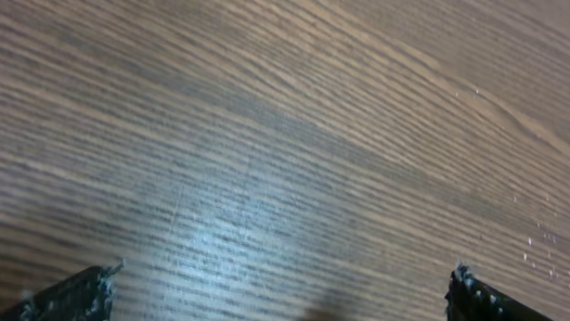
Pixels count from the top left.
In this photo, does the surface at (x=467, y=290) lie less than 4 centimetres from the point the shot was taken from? no
